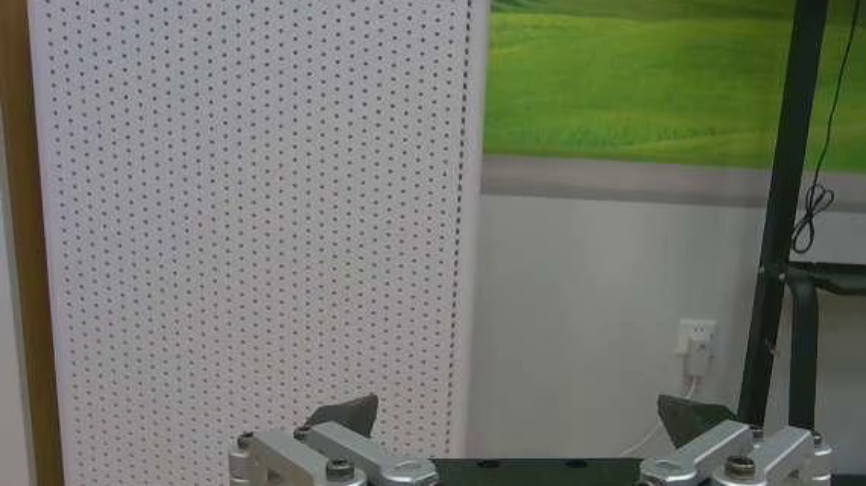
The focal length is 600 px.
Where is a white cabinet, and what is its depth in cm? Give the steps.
Pixel: (251, 246)
Edges: (49, 259), (474, 259)
Apparent size = 474 - 49 = 425 px
Physical size ≈ 54.3 cm
Depth = focal length × physical size / apparent size = 600 × 54.3 / 425 = 76.7 cm
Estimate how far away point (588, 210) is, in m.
1.294
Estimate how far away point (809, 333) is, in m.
1.066
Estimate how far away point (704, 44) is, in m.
1.233
